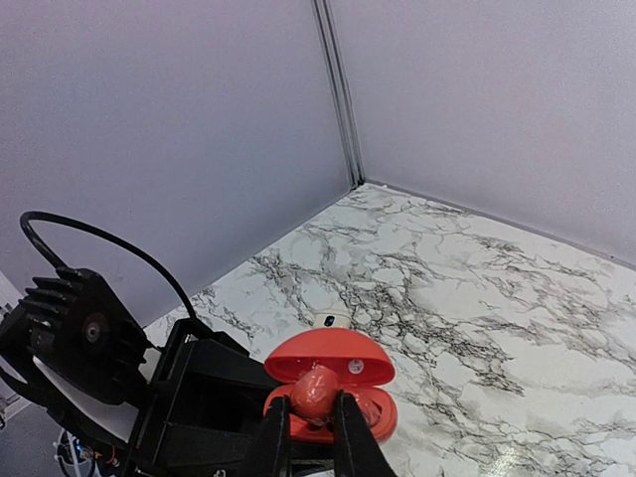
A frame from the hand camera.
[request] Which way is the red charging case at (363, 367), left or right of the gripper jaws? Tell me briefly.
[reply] To reach the red charging case at (363, 367), the hand has to go right.
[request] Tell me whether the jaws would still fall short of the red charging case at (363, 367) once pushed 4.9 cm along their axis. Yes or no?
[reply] No.
